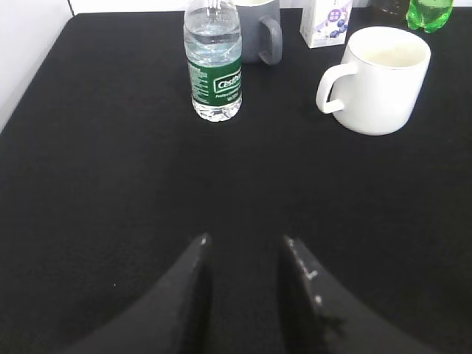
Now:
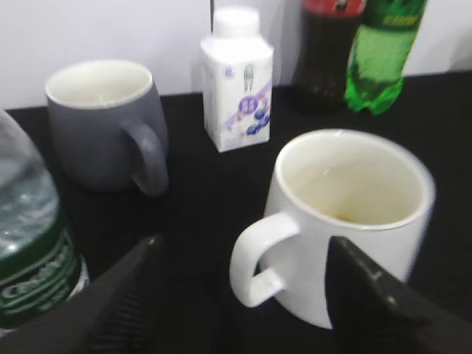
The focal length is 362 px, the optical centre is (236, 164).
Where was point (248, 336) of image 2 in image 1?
[321, 131]
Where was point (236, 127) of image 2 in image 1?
[323, 30]
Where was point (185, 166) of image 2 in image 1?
[287, 54]
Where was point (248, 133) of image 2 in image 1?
[330, 36]
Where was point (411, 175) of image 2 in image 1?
[424, 51]
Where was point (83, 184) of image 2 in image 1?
hidden
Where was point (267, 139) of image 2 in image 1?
[343, 43]
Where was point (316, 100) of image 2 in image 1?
[383, 18]
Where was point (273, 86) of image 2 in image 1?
[353, 6]
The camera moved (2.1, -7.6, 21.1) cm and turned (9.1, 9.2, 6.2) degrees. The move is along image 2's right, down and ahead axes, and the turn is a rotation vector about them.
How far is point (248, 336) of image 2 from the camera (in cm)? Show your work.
Match in image 1: (321, 131)
Lens distortion: small
Without the rotation = (321, 131) rotated by (-9.1, -9.2, -6.2) degrees = (260, 183)
Parallax in y = 183 − 336 = -153 px
Pixels from centre = 183 − 164 = 19 px
Depth = (focal length × move down − pixels from centre × move ahead) / parallax = (362 × (-7.6) − 19 × 21.1) / (-153) = (-2751.2 − 400.9) / (-153) = -3152.1 / (-153) = 20.6 cm
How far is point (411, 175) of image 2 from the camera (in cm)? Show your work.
Match in image 1: (424, 51)
Lens distortion: small
Without the rotation = (424, 51) rotated by (-9.1, -9.2, -6.2) degrees = (341, 102)
Parallax in y = 102 − 175 = -73 px
Pixels from centre = 102 − 164 = -62 px
Depth = (focal length × move down − pixels from centre × move ahead) / parallax = (362 × (-7.6) − (-62) × 21.1) / (-73) = (-2751.2 − (-1308.2)) / (-73) = -1443 / (-73) = 19.8 cm
